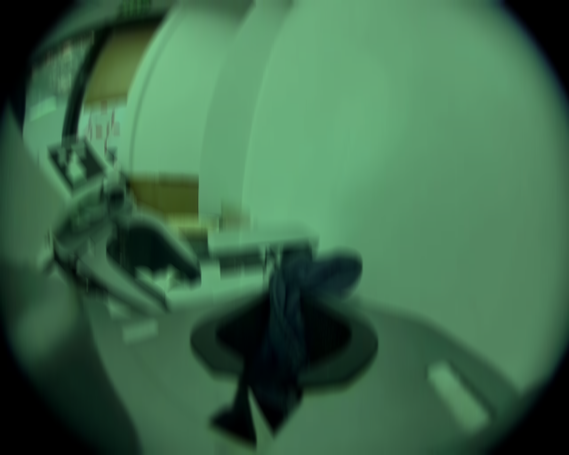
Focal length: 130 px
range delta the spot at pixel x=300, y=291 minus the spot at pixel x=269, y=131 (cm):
-23
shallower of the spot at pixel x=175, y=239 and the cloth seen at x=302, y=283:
cloth seen at x=302, y=283
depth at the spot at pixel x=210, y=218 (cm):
56
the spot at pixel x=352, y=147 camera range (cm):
13
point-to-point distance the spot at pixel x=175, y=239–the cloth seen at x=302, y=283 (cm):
14
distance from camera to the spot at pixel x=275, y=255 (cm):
12
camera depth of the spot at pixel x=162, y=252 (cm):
12
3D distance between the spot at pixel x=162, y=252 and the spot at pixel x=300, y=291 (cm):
15
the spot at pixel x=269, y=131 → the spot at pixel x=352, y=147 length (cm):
29
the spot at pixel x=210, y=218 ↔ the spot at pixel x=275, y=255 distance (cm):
55
